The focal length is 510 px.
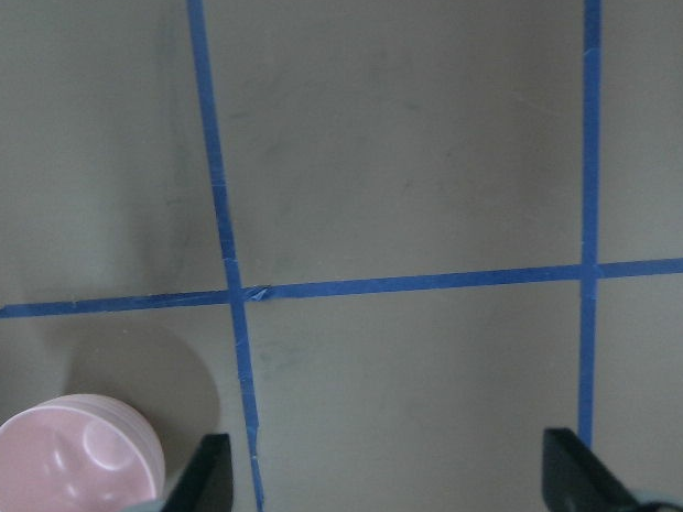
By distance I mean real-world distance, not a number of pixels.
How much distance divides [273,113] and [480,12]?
137mm

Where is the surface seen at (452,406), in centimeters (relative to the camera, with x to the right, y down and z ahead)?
(7.7, 10.6, 35.6)

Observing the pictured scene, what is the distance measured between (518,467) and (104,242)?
0.331 metres

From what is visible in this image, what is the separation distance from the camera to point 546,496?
14.3 cm

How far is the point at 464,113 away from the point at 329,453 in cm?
25.3

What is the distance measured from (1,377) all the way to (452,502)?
1.146 ft

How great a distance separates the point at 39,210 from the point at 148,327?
10.8 centimetres

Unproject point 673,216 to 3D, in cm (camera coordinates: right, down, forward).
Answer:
(20.7, -2.5, 31.6)

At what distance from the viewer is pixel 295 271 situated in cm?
34.5

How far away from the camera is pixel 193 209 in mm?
341

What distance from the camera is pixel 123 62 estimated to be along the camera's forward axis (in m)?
0.323

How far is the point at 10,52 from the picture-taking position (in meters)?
0.328

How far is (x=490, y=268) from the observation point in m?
0.333

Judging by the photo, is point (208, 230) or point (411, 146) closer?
point (411, 146)

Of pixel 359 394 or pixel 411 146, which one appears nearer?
pixel 411 146

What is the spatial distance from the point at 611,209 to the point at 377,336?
17.0 centimetres

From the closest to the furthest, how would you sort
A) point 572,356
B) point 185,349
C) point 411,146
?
point 411,146
point 572,356
point 185,349

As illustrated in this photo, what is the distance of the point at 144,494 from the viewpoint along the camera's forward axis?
39.7 cm

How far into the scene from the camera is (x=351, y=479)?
0.376m

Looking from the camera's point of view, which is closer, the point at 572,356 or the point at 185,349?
the point at 572,356

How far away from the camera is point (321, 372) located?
36.0cm

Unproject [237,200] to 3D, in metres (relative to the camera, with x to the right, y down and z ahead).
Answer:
(-0.068, -0.036, 0.337)

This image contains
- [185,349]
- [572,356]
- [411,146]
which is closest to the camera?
[411,146]
